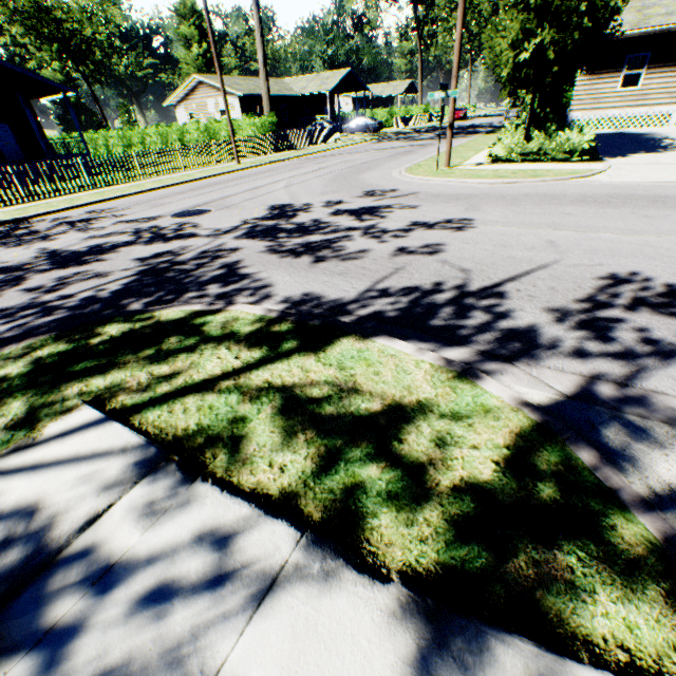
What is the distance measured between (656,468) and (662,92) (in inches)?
1045

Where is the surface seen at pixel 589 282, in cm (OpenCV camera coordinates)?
(319, -70, 427)

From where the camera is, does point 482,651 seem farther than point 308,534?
No

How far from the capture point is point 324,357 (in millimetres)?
3213

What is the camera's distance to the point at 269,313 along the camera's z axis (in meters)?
4.04

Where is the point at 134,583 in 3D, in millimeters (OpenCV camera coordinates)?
(-1037, 1252, 1724)

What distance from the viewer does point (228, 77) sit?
38.9 metres

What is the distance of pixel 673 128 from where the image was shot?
18.8m

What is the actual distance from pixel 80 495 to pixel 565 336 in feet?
13.8

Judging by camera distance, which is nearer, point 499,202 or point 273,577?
point 273,577

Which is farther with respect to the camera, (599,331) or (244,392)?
(599,331)

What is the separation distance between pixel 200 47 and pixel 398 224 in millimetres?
87353

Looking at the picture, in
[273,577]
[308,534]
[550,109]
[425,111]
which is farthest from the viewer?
[425,111]

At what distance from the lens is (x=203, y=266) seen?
579 cm

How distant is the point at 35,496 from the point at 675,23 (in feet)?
91.8

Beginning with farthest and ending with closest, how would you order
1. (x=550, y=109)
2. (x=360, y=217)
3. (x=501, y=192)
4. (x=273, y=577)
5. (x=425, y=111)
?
(x=425, y=111), (x=550, y=109), (x=501, y=192), (x=360, y=217), (x=273, y=577)

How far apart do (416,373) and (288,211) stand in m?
7.13

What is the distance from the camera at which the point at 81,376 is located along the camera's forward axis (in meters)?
3.24

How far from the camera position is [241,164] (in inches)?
754

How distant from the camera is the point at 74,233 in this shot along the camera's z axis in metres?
8.51

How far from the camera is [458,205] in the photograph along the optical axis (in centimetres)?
811

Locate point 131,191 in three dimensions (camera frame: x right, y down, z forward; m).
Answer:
(-8.12, -5.76, 13.30)

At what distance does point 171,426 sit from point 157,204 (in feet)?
35.9
